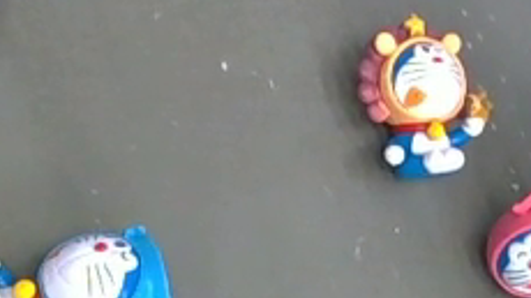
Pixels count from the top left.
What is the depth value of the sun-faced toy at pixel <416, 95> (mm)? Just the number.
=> 266
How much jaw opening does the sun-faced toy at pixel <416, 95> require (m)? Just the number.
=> 0.032
